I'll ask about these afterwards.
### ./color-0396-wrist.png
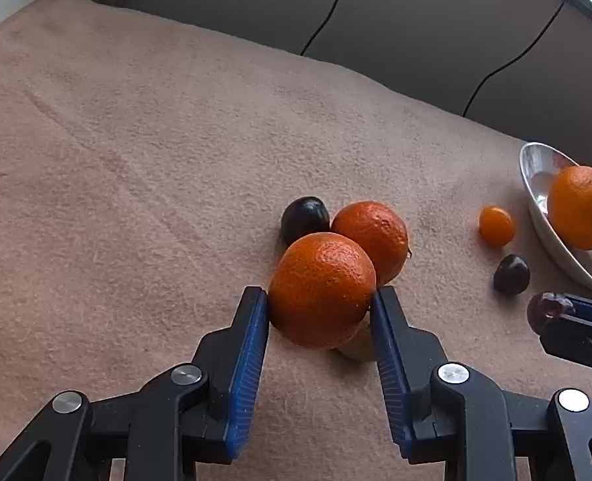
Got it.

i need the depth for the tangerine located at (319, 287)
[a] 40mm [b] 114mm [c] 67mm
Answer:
b
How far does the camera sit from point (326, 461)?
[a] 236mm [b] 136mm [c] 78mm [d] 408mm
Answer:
b
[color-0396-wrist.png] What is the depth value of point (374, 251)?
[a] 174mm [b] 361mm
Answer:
a
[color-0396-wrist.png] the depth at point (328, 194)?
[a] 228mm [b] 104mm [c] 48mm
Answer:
a
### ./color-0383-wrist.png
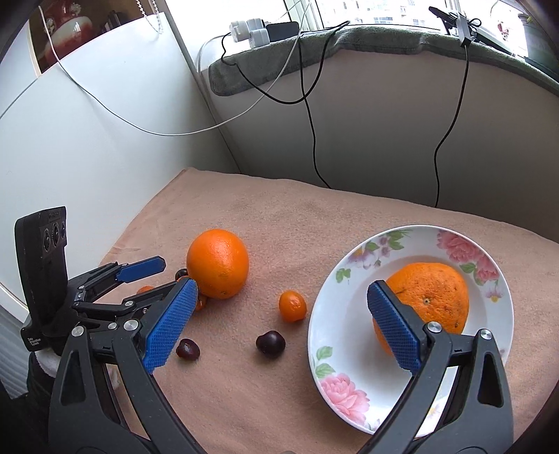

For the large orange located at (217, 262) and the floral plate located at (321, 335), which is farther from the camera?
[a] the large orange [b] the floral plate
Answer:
a
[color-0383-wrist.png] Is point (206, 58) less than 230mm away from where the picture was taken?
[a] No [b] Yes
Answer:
a
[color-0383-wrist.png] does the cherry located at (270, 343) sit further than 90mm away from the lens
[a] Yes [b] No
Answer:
a
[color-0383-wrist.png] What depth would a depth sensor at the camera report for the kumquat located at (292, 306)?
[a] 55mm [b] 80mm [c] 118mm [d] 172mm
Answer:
d
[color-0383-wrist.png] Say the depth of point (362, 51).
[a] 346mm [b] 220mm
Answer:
b
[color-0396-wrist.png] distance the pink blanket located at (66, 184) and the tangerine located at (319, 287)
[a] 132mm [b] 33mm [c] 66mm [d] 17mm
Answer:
a
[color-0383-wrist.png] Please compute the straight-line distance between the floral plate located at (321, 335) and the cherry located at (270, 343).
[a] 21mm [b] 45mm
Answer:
b
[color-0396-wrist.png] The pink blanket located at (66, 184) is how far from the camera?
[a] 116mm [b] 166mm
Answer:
b
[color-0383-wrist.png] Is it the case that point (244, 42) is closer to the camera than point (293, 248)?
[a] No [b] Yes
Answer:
a
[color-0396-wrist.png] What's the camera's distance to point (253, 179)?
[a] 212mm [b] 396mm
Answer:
a
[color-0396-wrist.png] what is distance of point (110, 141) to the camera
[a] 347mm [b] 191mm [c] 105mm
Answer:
b
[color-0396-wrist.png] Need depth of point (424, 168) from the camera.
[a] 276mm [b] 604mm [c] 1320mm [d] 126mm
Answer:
a
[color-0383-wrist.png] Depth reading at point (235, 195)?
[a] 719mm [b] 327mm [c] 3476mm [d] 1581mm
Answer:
b
